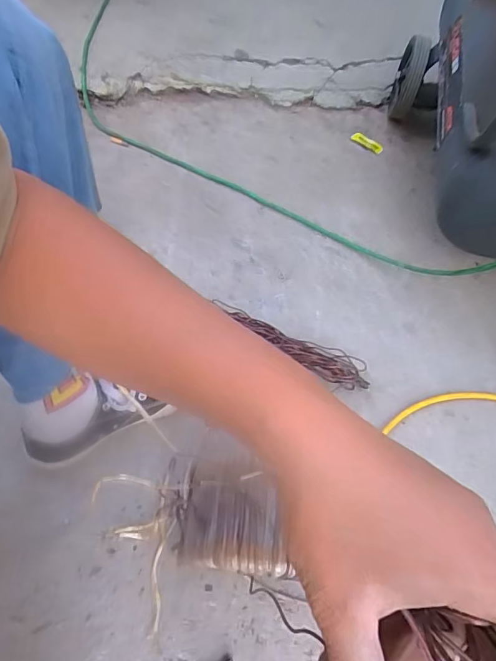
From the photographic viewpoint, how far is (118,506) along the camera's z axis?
0.555 meters

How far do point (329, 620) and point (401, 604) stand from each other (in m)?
0.027

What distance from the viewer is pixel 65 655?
0.487 m

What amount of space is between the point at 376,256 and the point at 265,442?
2.015 ft

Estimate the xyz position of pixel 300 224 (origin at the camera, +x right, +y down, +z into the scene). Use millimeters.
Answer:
(93, -189, 775)

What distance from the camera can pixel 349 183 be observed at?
0.811 metres

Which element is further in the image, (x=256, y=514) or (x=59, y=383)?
(x=59, y=383)

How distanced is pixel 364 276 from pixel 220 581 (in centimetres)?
48.9

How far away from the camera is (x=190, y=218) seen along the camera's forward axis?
782mm

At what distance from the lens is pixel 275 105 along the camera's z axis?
0.902 m

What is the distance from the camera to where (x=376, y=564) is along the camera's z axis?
0.517 ft

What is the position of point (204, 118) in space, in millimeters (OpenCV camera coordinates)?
(-87, -426, 876)

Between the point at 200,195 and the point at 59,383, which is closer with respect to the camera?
the point at 59,383

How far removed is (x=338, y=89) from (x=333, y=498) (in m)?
0.932

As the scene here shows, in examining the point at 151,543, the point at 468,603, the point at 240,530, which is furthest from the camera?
the point at 151,543

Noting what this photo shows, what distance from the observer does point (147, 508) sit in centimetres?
55.6

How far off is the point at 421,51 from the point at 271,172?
0.331m

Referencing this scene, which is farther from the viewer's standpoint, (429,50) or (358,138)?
(358,138)

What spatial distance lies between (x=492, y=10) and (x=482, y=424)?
22.83 inches

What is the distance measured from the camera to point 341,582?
6.43 inches

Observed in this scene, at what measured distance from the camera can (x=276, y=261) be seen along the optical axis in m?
0.735

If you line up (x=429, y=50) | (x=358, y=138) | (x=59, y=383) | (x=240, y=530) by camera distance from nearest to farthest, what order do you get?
(x=240, y=530)
(x=59, y=383)
(x=429, y=50)
(x=358, y=138)

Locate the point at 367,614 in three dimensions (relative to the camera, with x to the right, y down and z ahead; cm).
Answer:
(4.5, 10.5, 16.2)
